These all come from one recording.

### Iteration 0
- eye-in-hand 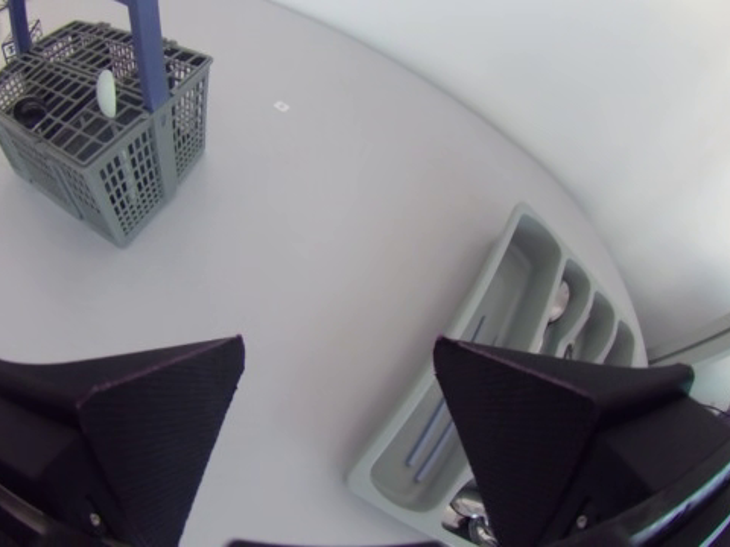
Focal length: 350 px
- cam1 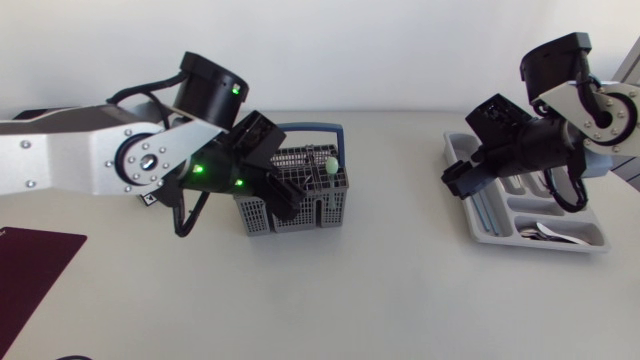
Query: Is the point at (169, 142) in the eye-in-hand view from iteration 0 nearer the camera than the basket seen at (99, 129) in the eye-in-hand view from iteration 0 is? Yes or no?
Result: no

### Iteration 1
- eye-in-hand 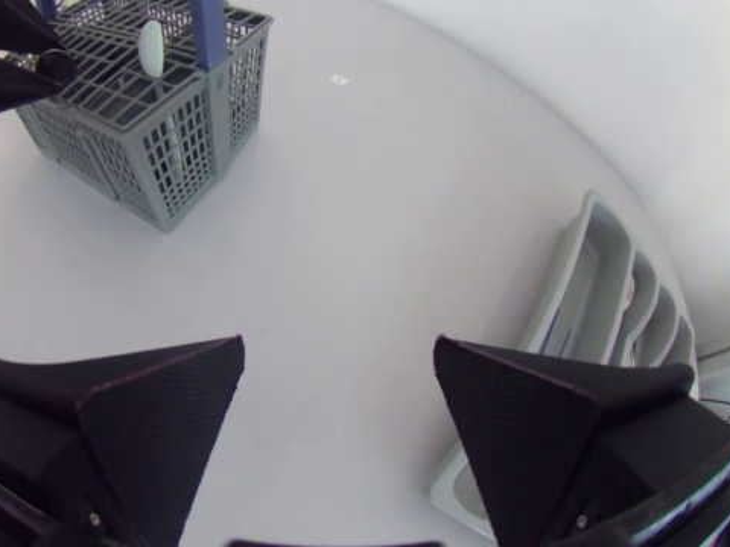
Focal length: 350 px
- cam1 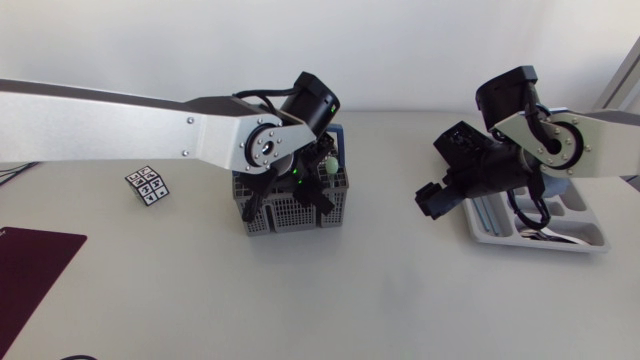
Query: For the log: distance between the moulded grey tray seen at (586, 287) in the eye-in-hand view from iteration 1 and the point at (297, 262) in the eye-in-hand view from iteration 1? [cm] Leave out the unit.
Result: 32.0
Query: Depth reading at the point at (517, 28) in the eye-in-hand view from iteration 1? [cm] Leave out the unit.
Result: 40.6
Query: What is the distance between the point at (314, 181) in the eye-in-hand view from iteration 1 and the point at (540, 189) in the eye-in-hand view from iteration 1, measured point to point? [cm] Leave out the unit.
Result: 27.7
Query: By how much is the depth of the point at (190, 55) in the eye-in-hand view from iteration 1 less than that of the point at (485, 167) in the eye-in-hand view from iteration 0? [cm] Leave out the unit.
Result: 31.8
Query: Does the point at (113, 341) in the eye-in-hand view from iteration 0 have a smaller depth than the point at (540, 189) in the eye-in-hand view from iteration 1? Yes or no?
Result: yes
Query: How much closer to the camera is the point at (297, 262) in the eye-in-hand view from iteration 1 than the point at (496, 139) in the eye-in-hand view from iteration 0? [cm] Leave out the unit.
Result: 27.0
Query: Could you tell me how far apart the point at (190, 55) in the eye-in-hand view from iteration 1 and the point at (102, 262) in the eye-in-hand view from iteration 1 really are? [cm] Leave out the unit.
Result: 17.0
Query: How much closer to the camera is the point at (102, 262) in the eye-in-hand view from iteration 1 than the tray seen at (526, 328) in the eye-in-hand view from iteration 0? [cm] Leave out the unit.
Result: 12.2
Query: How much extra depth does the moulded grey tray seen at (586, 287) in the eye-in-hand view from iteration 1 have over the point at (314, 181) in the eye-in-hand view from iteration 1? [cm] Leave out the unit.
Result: 4.9
